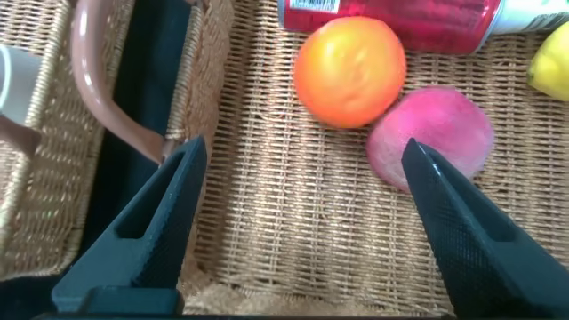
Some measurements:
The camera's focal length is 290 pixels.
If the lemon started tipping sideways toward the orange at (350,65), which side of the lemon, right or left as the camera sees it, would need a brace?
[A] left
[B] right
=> [A]
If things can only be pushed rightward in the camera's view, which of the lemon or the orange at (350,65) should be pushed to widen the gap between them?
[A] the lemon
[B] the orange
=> [A]
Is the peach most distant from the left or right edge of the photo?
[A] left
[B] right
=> [A]
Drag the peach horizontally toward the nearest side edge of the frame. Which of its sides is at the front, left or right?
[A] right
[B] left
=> [A]
